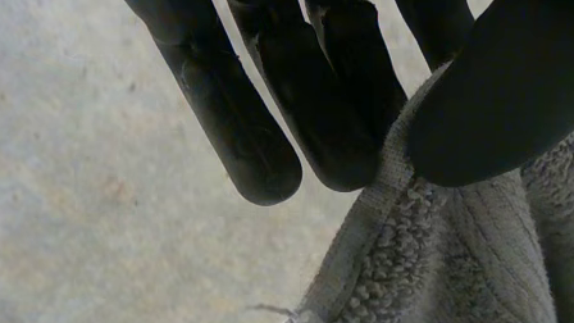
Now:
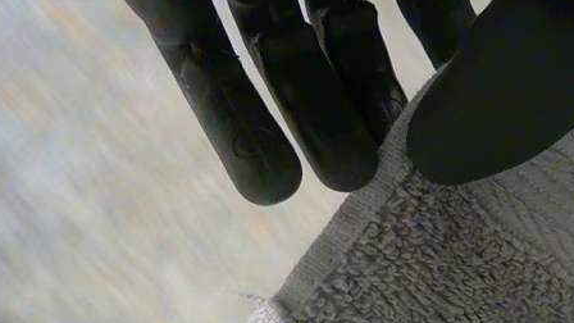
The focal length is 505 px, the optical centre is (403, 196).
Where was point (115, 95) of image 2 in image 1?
[105, 255]
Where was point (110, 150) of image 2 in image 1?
[103, 299]
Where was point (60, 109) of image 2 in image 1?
[63, 272]
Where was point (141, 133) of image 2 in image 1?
[127, 282]
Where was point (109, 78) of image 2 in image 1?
[99, 243]
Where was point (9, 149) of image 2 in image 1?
[23, 309]
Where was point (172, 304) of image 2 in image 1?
out of view
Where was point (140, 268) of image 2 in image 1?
out of view
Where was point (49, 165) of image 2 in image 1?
[55, 318]
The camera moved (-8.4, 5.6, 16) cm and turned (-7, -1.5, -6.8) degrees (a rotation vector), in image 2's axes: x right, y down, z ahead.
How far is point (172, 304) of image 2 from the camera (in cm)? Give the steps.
In image 1: out of view, so can't triangulate
Depth: about 55.9 cm
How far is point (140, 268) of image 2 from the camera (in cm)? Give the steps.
In image 1: out of view, so can't triangulate
Depth: about 54.5 cm
